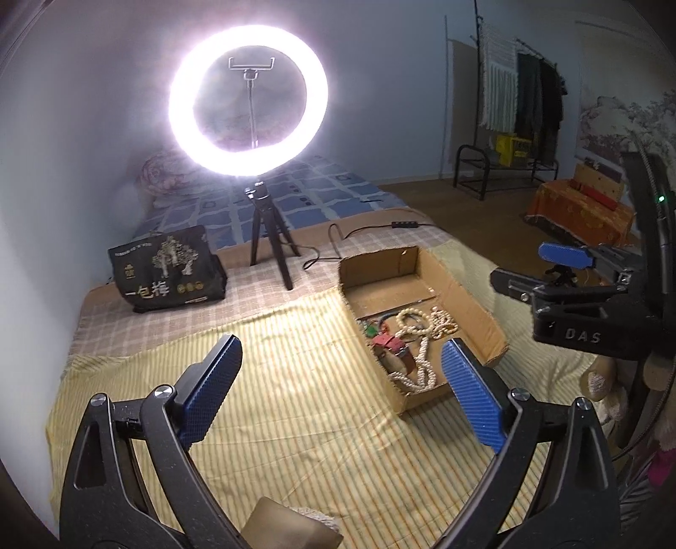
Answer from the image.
Query: Estimate how far from the lens the point at <166, 318> is. No need to be exact.
Result: Roughly 41 centimetres.
Query: Give the depth of the point at <366, 414> relative to the camera. No need to be exact.
Result: Roughly 28 centimetres.
Query: In this picture, how far from the camera is the point at <516, 206>? No need to be exact.
Result: Roughly 165 centimetres.
Query: depth from camera for the point at <276, 47>
No need to be exact.
Result: Roughly 29 centimetres.
Query: Can you tell how far the point at <128, 289> is from the camera? No need to be exact.
Result: Roughly 39 centimetres.
Query: In terms of distance to the camera, which is greater: the point at <145, 198> or the point at <536, 296>?
Result: The point at <145, 198>.
